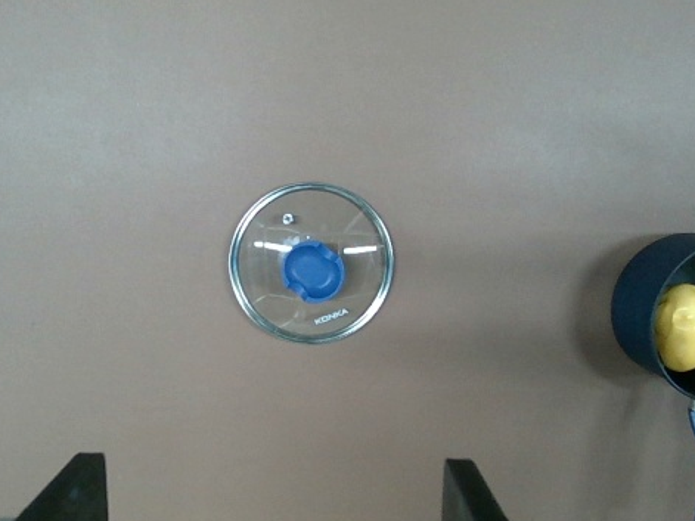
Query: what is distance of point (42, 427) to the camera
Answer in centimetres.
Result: 60.4 centimetres
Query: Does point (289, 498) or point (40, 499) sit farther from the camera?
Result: point (289, 498)
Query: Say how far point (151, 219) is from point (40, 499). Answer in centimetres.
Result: 49.9 centimetres
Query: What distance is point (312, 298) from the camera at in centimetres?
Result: 56.2 centimetres
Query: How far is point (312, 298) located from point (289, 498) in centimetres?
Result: 24.8 centimetres
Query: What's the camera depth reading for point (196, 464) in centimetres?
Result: 62.6 centimetres
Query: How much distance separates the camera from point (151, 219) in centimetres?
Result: 58.9 centimetres
